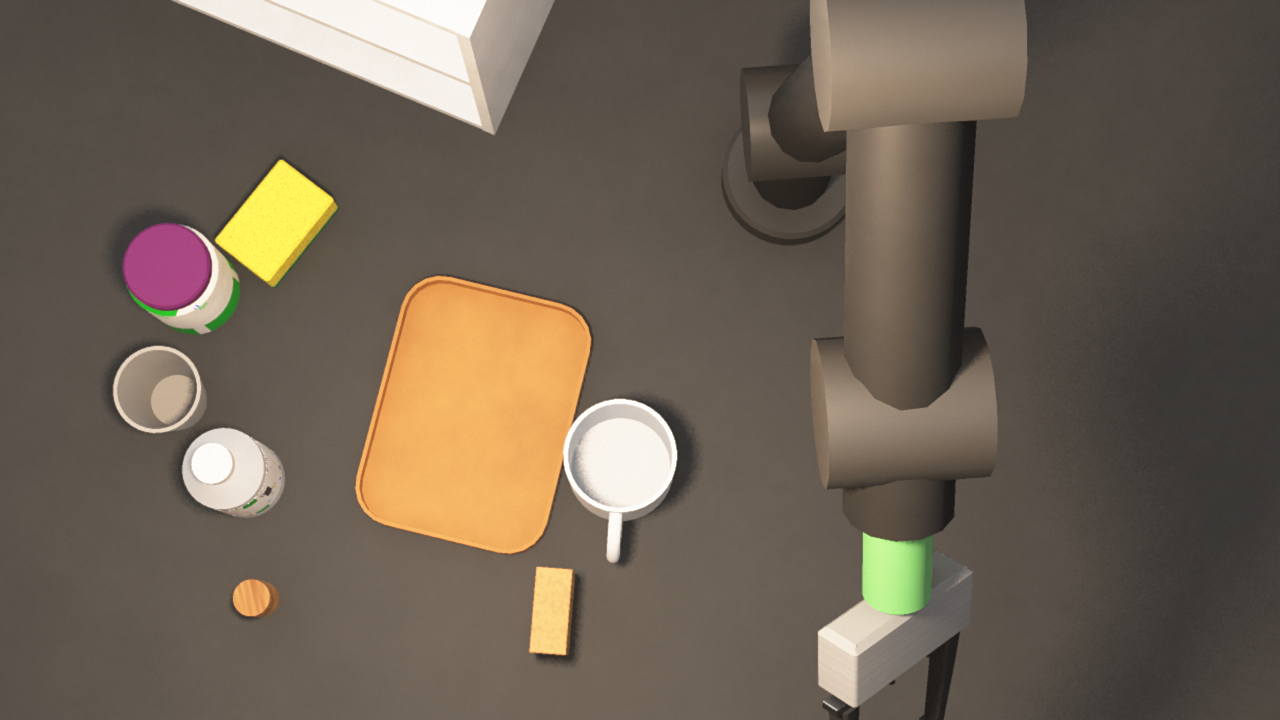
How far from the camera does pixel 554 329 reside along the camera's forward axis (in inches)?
67.56

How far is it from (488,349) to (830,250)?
0.29 m

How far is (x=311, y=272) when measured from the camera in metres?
1.73

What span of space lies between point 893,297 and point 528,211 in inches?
27.42

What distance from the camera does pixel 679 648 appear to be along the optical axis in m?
1.68

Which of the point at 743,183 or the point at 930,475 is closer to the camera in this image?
the point at 930,475

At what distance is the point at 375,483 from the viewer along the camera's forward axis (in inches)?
66.83

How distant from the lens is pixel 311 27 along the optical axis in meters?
1.74

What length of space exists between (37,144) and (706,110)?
55.8 centimetres

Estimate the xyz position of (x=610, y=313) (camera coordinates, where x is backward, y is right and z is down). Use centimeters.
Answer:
(-172.1, -2.4, -3.8)

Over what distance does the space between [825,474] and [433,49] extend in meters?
0.60

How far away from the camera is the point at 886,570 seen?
1.21 meters

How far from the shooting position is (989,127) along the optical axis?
1.75 meters

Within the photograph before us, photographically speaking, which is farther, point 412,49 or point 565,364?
point 565,364

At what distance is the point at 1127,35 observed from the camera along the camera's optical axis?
1756mm

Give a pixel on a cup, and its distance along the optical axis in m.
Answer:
(159, 390), 1.707 m

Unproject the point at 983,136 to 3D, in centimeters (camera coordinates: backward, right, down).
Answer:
(-174.4, 28.7, -18.7)

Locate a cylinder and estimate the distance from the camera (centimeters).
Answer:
[255, 598], 164.3 centimeters

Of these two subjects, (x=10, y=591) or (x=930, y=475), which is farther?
(x=10, y=591)
